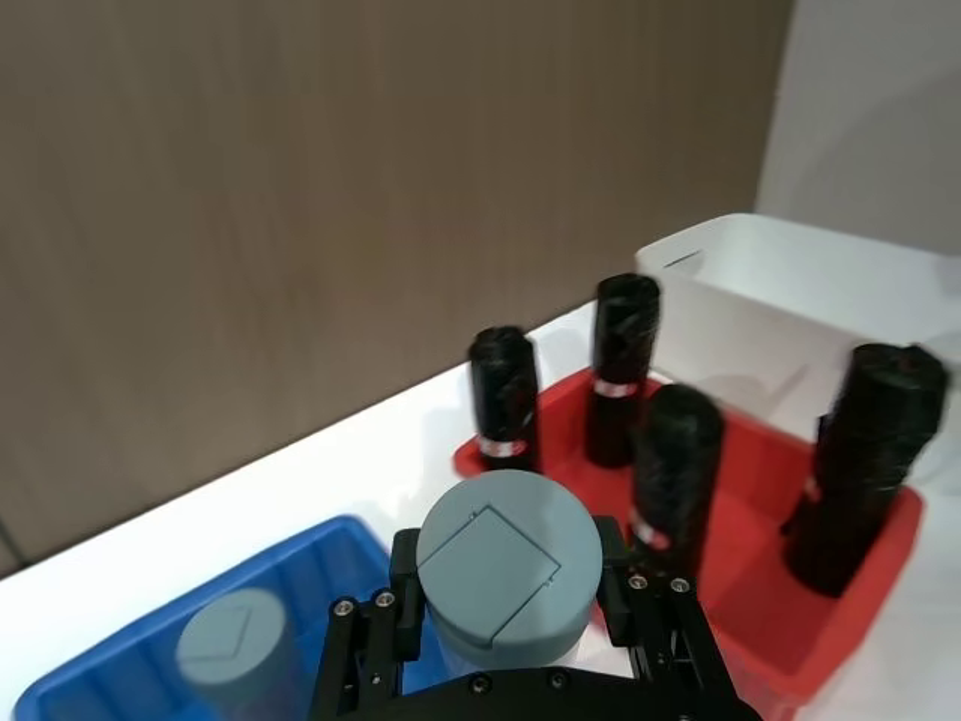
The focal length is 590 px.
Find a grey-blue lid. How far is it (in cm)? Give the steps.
Pixel: (508, 544)
Edge pixels: (419, 569), (601, 569)
Span in the image = 601 - 419 = 182 px
True span ~ 5.0 cm
Depth = focal length * true span / span in the image = 590 * 5.0 / 182 = 16.2 cm
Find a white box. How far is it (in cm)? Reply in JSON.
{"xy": [745, 344], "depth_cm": 50.0}
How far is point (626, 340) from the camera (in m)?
0.394
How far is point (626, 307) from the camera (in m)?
0.386
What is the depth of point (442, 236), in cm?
56.2
